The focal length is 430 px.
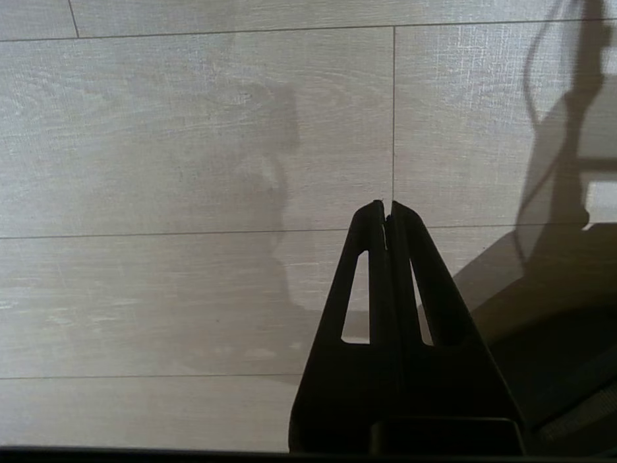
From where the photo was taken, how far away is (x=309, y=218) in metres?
0.459

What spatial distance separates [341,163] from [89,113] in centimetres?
25.0

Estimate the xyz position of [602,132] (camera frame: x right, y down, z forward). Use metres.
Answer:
(0.287, -0.096, 0.392)

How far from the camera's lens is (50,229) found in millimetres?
496

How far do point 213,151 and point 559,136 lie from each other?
342 millimetres

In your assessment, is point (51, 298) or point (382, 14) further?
point (51, 298)

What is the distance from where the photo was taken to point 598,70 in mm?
370

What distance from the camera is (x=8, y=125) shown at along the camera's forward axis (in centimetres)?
45.3

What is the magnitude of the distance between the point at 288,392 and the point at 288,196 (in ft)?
0.877

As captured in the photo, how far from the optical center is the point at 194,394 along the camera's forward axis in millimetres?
574

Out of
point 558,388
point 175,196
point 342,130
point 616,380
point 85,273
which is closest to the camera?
point 616,380

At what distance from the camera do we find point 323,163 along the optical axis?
43.3 cm

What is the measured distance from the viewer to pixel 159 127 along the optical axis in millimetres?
436

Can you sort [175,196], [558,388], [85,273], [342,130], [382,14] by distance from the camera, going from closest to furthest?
[558,388]
[382,14]
[342,130]
[175,196]
[85,273]

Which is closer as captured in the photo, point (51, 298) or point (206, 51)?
point (206, 51)

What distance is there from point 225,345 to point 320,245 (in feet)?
0.599

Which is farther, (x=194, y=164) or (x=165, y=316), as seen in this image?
(x=165, y=316)

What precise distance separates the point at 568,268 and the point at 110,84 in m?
0.510

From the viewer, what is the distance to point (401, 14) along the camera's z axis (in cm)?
37.2

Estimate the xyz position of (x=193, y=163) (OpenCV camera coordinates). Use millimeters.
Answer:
(-115, -69, 448)

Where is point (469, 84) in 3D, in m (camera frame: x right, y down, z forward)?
(0.150, -0.137, 0.388)

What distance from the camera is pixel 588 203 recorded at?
16.55 inches

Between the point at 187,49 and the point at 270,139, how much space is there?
108mm
